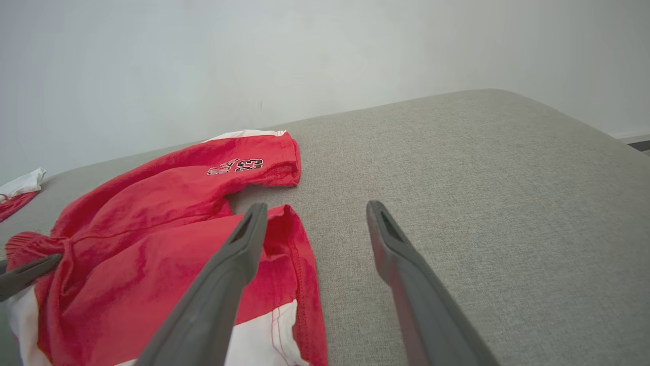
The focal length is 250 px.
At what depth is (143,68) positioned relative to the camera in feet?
1.875

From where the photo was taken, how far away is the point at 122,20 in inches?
20.27

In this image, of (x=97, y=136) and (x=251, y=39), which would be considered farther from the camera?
(x=97, y=136)

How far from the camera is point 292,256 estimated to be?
0.187m

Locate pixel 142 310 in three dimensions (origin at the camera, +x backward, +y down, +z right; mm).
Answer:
(-188, 84, -142)

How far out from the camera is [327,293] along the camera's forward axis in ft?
0.578

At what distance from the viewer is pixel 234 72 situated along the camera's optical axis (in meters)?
0.577

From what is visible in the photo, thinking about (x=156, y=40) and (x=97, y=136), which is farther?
(x=97, y=136)

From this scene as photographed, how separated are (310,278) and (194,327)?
125mm

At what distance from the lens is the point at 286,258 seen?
0.592 feet

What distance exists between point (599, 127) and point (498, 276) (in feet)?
2.692

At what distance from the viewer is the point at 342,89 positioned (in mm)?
599

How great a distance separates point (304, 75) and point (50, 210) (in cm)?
52.6

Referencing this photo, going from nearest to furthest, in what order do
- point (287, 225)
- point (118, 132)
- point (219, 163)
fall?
1. point (287, 225)
2. point (219, 163)
3. point (118, 132)

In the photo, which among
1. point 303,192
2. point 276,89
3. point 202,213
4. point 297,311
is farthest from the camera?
point 276,89

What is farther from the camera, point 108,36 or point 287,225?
point 108,36

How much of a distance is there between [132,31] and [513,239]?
2.547ft

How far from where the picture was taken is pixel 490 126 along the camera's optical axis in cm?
30.6

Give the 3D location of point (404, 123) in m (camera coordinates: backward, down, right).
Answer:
(-0.349, -0.111, 0.111)

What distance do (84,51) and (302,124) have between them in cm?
58.1

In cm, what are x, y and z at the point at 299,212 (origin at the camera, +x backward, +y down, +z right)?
(-23.9, 1.0, -2.5)

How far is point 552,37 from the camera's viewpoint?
526 mm

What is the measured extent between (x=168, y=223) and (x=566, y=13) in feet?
2.743
